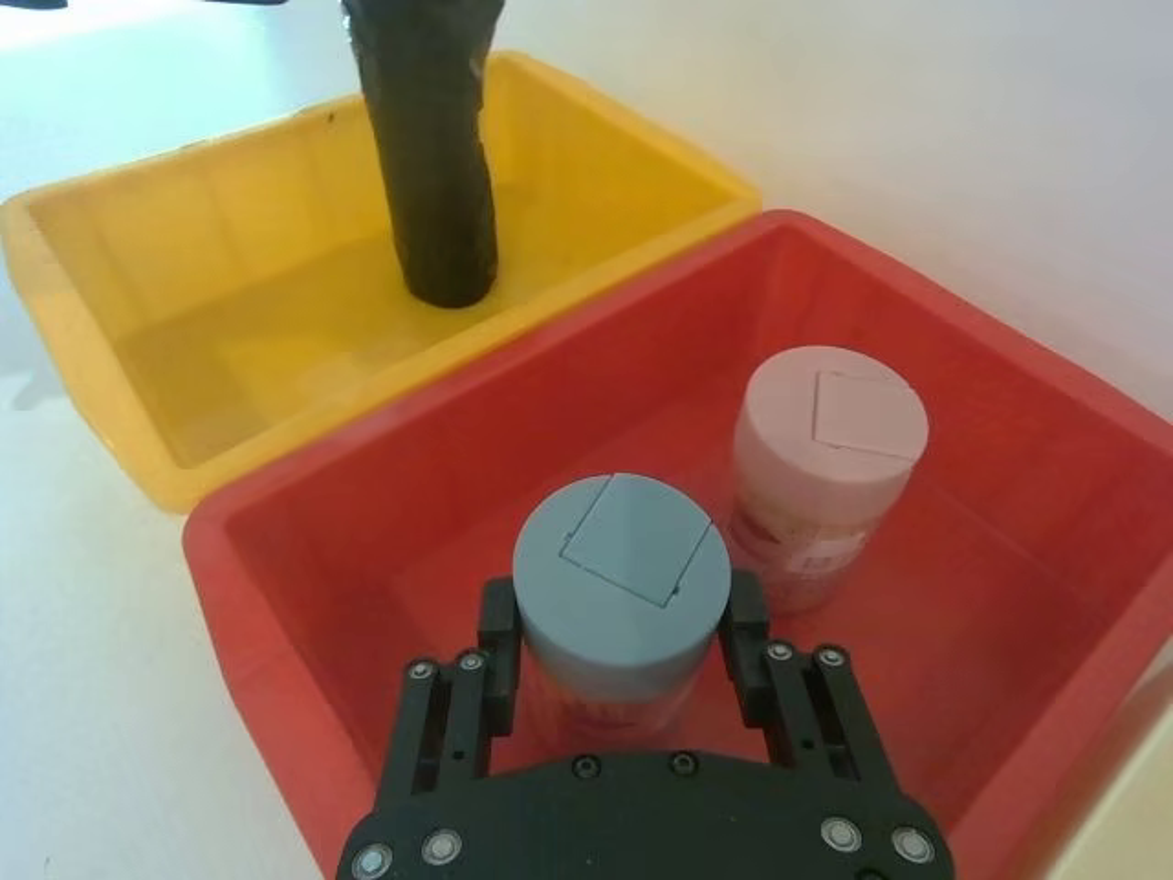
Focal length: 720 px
The pink-capped jar at (823,470) lies at roughly 16.5 cm from the camera.
To grasp the pink-capped jar at (823,470), the gripper must open about 4.3 cm.
The physical length of the pink-capped jar at (823,470) comes to roughly 6.2 cm.
The width across the grey-capped jar at (616,587) works out to 4.4 cm.
Along the camera's viewing axis, the grey-capped jar at (616,587) is 14.7 cm out.
